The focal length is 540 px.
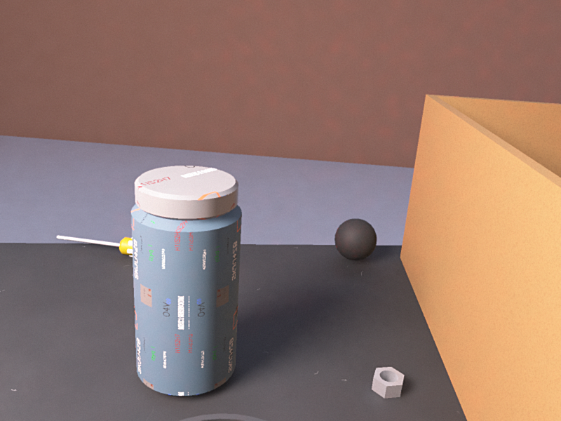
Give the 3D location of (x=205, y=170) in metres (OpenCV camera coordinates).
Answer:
(-0.048, -0.026, 0.348)

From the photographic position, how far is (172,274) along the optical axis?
1.028 feet

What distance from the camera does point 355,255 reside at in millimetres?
540

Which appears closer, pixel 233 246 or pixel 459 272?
pixel 233 246

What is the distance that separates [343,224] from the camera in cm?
54.7

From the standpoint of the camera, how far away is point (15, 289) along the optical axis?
462 mm

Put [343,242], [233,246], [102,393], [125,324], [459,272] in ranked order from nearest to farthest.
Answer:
[233,246] < [102,393] < [459,272] < [125,324] < [343,242]

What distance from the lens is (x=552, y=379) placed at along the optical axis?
0.811 feet

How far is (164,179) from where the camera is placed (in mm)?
324

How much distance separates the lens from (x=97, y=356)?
0.39 meters

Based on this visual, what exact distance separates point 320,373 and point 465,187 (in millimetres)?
166

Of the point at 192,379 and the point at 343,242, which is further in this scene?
the point at 343,242

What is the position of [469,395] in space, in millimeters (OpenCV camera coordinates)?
(121, 118, 348)

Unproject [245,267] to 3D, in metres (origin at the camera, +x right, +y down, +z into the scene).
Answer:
(-0.034, 0.055, 0.528)

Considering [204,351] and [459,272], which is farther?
[459,272]

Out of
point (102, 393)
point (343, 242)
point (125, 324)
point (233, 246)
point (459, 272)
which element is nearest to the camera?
point (233, 246)

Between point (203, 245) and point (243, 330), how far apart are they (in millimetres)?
139

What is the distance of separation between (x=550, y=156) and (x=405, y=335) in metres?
0.24

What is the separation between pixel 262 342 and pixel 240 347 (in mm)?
18

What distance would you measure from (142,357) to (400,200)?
2626 mm

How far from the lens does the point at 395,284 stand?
515mm

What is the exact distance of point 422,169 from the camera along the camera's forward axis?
0.51 meters

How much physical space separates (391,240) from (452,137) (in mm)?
1979
